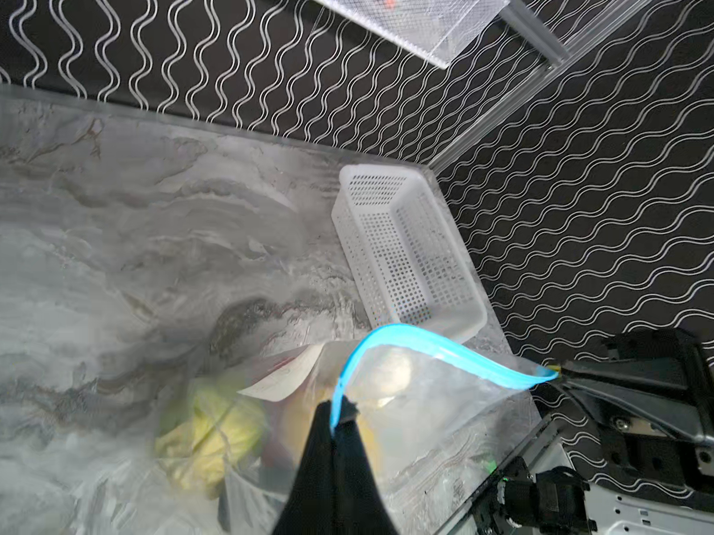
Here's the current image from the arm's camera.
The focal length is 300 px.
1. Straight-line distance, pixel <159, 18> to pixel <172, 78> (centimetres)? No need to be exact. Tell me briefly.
In the real scene, pixel <159, 18> and pixel <172, 78> are separated by 9 centimetres, point to point.
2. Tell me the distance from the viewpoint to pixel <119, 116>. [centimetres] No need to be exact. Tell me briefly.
Pixel <119, 116> is at a depth of 43 centimetres.
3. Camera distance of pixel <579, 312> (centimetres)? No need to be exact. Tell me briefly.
In camera coordinates, pixel <579, 312> has a depth of 76 centimetres.
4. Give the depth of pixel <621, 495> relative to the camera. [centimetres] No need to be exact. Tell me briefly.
The z-distance from the camera to pixel <621, 495> is 50 centimetres.
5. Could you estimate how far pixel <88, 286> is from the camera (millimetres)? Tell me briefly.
Measured from the camera, pixel <88, 286> is 341 millimetres away.
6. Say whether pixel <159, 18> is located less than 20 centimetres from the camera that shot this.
Nope.
